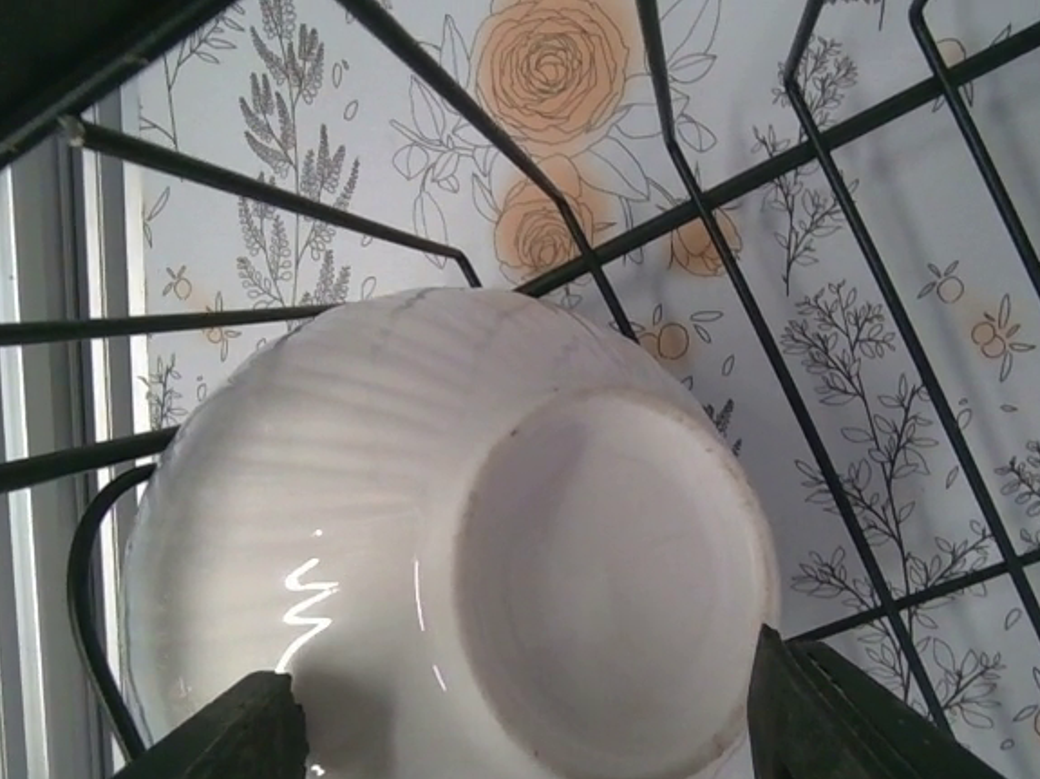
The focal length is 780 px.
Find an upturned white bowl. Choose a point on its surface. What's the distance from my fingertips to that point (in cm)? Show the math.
Where the fingertips would meet: pixel (522, 711), depth ≈ 9.5 cm
Upturned white bowl: pixel (444, 555), depth ≈ 9.2 cm
Ahead = object depth - fingertip depth = 9.2 - 9.5 = -0.3 cm
Right of the fingertips ≈ -0.9 cm
Down from the fingertips ≈ -2.0 cm
Total distance = √(ahead² + right² + down²) = √((-0.3)² + (-0.9)² + (-2.0)²) = 2.2 cm
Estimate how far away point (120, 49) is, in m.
0.068
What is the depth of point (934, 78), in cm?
17.5
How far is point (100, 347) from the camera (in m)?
0.234
